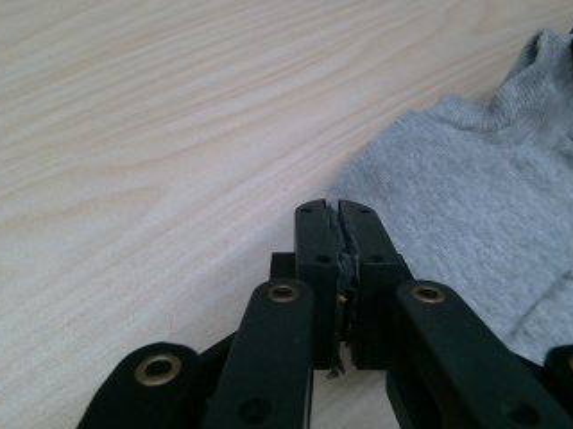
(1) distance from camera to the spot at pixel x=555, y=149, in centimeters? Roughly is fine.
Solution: 17 cm
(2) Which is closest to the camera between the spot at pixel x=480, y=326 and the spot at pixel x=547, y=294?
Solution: the spot at pixel x=480, y=326
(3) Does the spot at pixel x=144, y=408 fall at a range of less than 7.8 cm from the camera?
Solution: yep
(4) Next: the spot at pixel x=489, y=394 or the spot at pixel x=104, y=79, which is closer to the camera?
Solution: the spot at pixel x=489, y=394
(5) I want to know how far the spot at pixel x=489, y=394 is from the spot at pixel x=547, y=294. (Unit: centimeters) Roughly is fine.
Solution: 10 cm
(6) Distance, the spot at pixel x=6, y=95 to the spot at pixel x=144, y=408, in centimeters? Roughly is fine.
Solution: 17 cm
